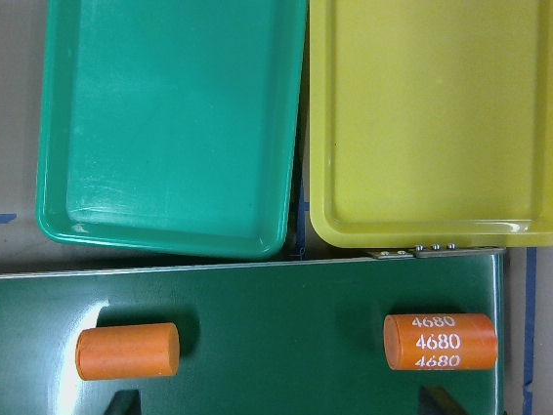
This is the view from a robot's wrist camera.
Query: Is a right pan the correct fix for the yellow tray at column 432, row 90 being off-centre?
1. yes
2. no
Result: 1.
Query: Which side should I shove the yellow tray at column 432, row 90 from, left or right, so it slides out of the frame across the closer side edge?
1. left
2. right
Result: 1.
